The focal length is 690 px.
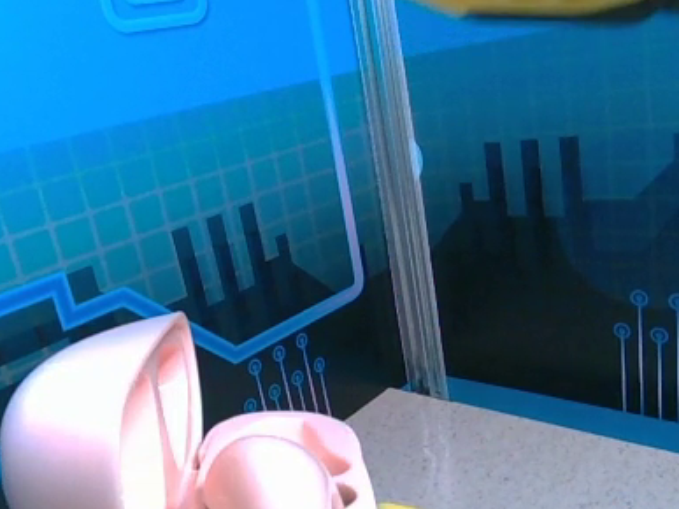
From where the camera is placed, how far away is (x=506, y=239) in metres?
0.81

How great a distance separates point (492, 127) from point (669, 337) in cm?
28.5

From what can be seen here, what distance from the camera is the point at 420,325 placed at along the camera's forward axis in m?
0.90

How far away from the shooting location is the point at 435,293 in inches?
35.40

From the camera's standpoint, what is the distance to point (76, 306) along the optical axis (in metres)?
0.57

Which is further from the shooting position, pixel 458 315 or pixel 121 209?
pixel 458 315

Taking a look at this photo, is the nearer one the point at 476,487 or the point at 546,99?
the point at 476,487

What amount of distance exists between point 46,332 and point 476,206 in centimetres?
49.9

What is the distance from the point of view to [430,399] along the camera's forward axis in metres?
0.86

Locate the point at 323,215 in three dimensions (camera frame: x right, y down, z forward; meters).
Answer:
(-0.020, -0.045, 0.796)

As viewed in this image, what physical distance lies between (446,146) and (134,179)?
37.8 cm

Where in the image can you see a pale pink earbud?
[272,488]

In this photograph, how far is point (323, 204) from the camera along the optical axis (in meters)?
0.80

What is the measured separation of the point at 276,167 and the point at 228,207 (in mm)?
78

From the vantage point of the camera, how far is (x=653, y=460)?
0.67 meters

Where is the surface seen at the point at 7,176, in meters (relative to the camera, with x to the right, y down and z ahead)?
(-0.266, -0.063, 0.528)

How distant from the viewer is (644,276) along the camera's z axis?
2.356 ft

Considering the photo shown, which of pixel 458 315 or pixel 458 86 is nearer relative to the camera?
pixel 458 86
